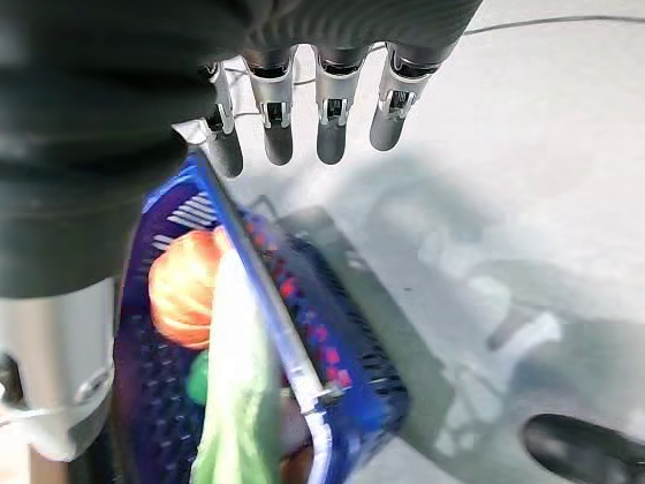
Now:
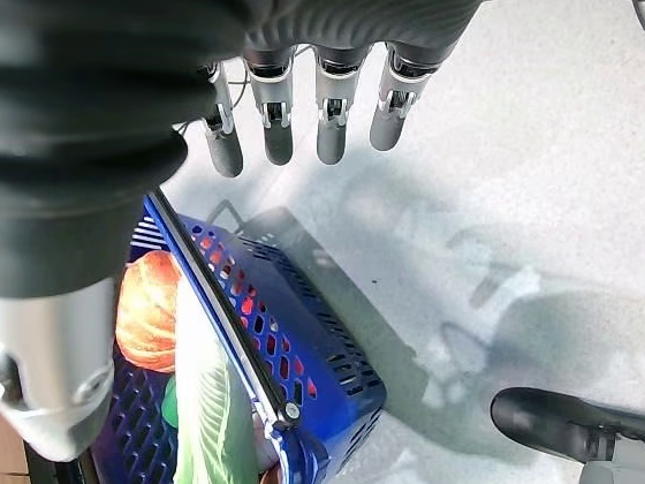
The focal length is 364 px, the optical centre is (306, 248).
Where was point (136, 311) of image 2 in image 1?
[176, 284]
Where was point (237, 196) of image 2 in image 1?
[275, 191]
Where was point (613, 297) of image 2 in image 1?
out of view
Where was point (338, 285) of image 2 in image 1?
[368, 290]
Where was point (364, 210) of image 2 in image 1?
[403, 218]
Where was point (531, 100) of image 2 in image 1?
[589, 123]
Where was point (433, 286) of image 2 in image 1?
[469, 300]
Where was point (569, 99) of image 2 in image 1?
[630, 125]
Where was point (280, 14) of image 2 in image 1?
on the gripper
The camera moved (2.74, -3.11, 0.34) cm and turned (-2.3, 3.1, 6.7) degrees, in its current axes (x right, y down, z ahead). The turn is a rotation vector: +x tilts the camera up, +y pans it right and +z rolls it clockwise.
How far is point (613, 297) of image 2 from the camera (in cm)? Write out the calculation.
In image 1: out of view, so can't triangulate
Depth ≈ 47.6 cm
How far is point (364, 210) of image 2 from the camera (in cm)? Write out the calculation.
In image 1: (403, 218)
Lens distortion: small
Corrected for the turn = (403, 218) rotated by (2.3, -3.1, -6.7) degrees = (378, 194)
Parallax in y = 194 − 210 = -16 px
Pixels from centre = 194 − 248 = -54 px
Depth = (focal length × move down − pixels from centre × move ahead) / parallax = (364 × (-3.11) − (-54) × 0.34) / (-16) = (-1132.04 − (-18.36)) / (-16) = -1113.68 / (-16) = 69.6 cm
